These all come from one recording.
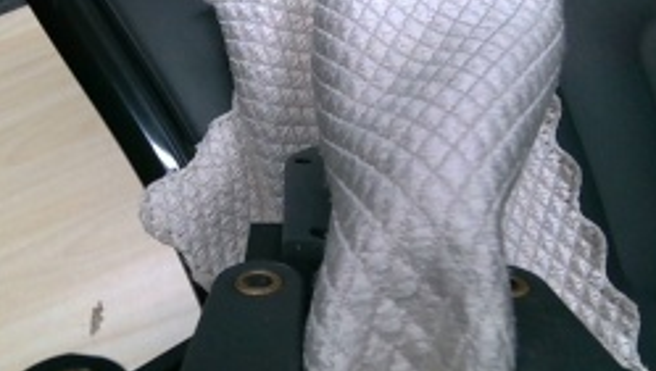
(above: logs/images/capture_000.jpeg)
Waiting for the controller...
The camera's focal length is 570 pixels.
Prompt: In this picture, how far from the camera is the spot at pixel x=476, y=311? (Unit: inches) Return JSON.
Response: {"answer_in": 2.7}

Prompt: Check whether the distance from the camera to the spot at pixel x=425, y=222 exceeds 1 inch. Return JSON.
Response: {"answer": true}

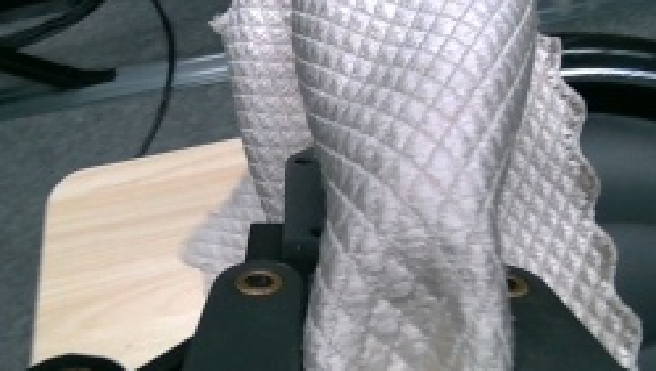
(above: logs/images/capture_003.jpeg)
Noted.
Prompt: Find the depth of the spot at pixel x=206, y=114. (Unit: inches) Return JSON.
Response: {"answer_in": 46.9}

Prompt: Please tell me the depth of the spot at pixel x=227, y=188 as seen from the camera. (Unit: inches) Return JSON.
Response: {"answer_in": 15.0}

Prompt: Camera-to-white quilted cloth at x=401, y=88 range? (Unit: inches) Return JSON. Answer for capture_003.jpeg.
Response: {"answer_in": 3.2}

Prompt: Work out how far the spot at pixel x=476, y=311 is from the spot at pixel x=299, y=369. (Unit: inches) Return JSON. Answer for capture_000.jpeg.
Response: {"answer_in": 0.9}

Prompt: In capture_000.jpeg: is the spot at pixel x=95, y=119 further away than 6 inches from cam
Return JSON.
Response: {"answer": true}

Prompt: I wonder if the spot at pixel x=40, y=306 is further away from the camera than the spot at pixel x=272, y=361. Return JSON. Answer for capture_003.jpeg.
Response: {"answer": true}

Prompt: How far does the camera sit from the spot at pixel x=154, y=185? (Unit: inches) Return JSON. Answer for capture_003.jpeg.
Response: {"answer_in": 15.3}

